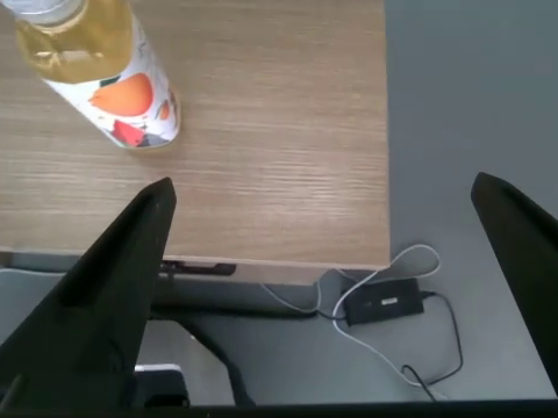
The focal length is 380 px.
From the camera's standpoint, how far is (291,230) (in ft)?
1.11

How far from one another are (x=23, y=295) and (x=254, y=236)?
90.3 cm

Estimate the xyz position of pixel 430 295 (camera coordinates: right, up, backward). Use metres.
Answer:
(0.381, -0.217, -0.938)

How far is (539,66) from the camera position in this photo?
3.712 feet

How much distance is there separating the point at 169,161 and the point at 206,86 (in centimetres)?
8.5

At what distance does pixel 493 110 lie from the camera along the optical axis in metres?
1.09

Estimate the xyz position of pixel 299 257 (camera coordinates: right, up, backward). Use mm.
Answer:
(18, -42, -335)

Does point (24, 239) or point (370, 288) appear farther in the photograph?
point (370, 288)

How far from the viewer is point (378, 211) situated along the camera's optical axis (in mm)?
347

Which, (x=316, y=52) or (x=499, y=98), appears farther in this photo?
(x=499, y=98)

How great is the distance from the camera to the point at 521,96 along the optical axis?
110.0 cm

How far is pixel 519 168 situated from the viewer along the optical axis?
1.04 meters

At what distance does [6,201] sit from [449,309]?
36.41 inches

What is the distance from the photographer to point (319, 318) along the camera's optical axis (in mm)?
912

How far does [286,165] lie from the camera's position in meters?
0.36

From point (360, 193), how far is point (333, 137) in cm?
6.1
